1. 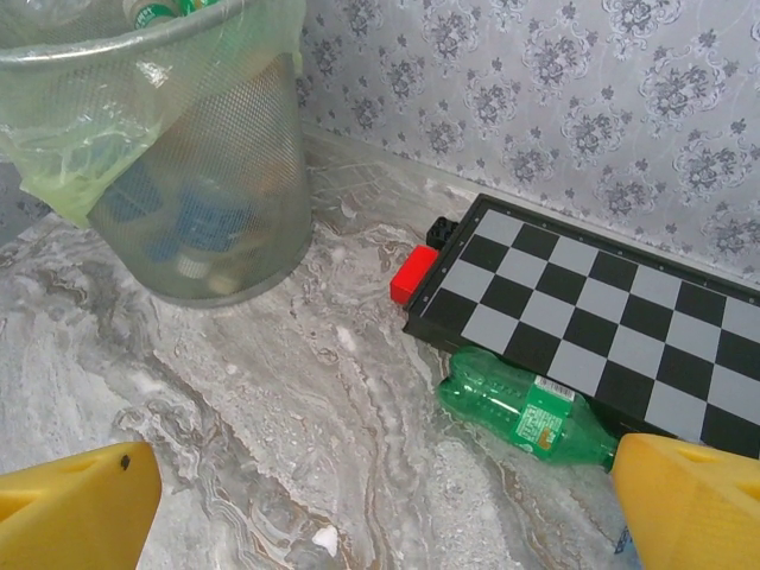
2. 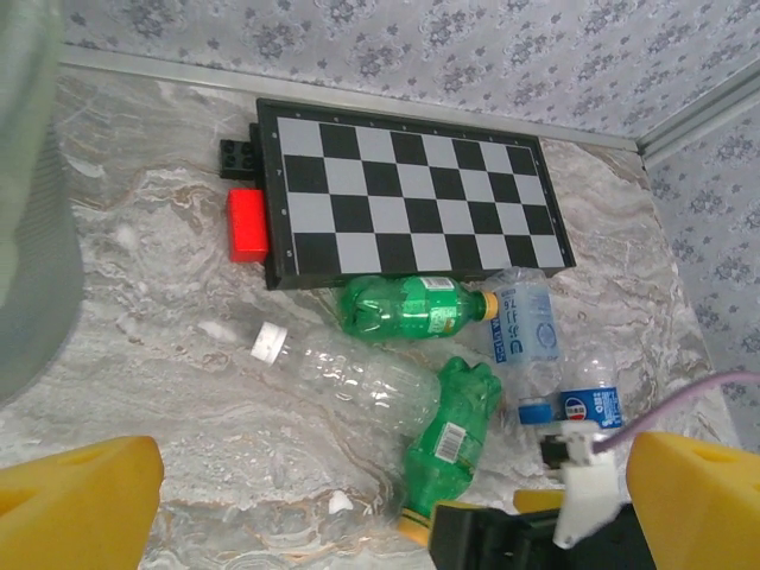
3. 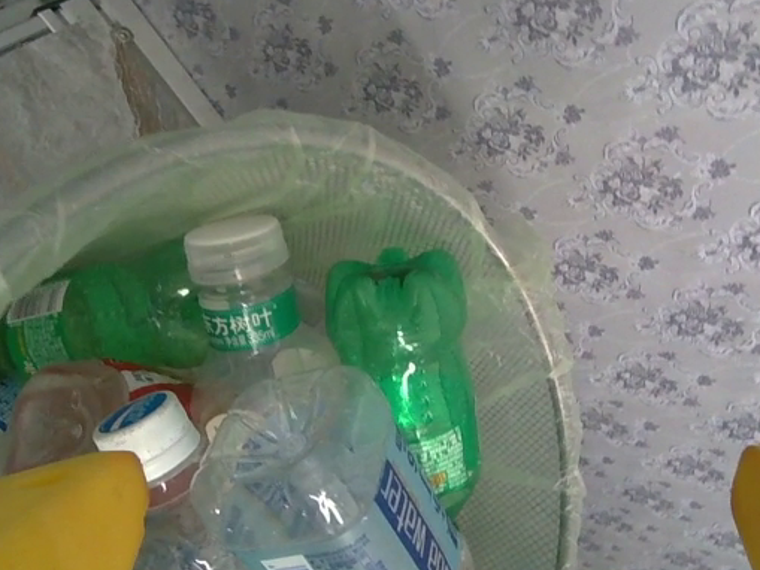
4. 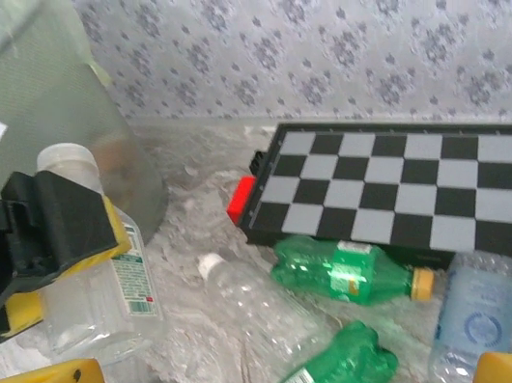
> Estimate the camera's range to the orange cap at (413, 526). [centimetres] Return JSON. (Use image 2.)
{"result_cm": 37.5}
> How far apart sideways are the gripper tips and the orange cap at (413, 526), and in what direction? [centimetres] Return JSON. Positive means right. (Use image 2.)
{"right_cm": 1.9}
